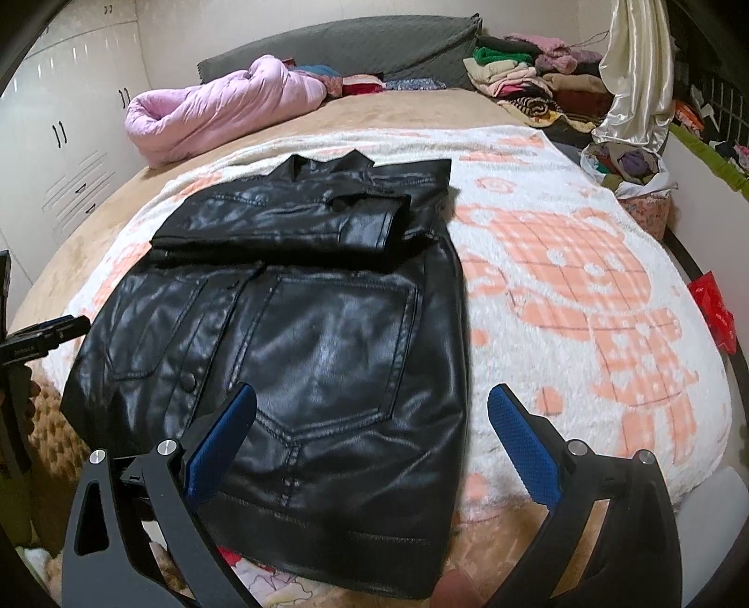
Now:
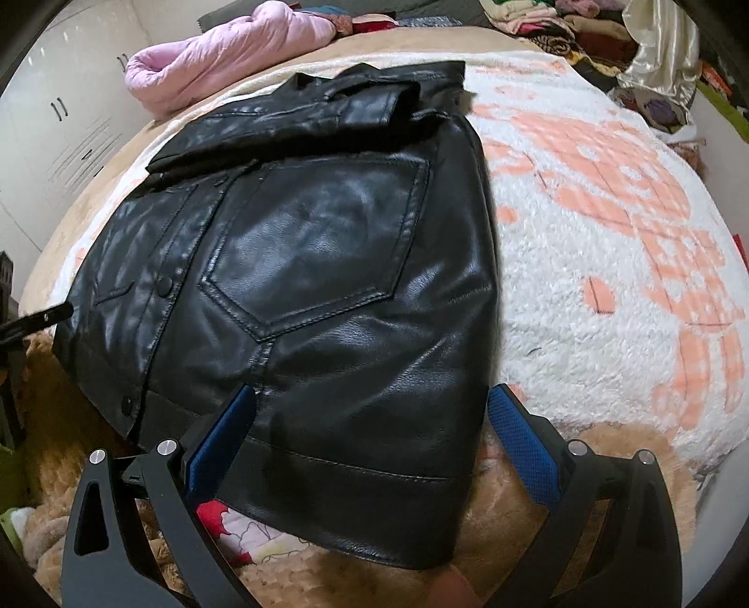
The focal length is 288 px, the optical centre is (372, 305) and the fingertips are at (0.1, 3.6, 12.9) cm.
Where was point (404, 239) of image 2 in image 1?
[397, 365]
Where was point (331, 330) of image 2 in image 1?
[345, 442]
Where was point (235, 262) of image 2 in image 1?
[257, 375]
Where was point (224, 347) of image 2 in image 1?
[256, 448]
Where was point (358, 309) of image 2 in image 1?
[365, 427]
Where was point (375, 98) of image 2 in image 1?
[371, 217]
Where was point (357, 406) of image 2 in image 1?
[368, 496]
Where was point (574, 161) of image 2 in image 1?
[543, 270]
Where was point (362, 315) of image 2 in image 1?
[368, 431]
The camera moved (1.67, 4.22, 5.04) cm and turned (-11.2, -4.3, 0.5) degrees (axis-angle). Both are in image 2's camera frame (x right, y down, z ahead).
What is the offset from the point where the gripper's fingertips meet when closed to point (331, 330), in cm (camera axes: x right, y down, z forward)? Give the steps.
Match in image 1: (345, 442)
Lens distortion: too large to triangulate
Depth by eye ≈ 13.9 cm
Right of the camera = (x - centre x) × depth / focal length = (331 - 372) × 13.9 / 288 = -2.0 cm
Down from the camera = (y - centre y) × depth / focal length = (330 - 305) × 13.9 / 288 = 1.2 cm
Offset = (right, down, depth) - fingertips = (-2.0, 1.2, 13.9) - (0.1, 3.6, 12.9) = (-2.1, -2.4, 1.0) cm
Between the fingers? no
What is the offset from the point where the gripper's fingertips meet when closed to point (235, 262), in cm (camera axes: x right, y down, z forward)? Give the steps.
Match in image 1: (257, 375)
Lens distortion: too large to triangulate
Depth by eye ≈ 17.9 cm
Right of the camera ≈ -9.3 cm
Down from the camera ≈ -3.0 cm
Offset = (right, down, depth) - fingertips = (-9.3, -3.0, 17.9) - (0.1, 3.6, 12.9) = (-9.4, -6.6, 5.0) cm
Between the fingers? no
